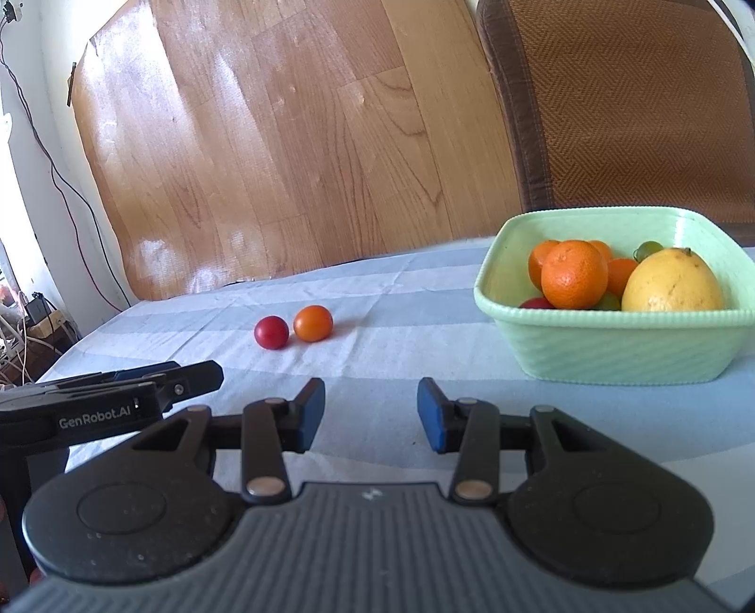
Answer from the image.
Input: Ignore everything else; how wide is the orange tomato located at (313, 322)? A rough figure will do.
Output: Roughly 3 cm.
Input: What's the distance to the yellow fruit located at (661, 284) from the camera position? A rough figure will do.
Output: Roughly 12 cm.
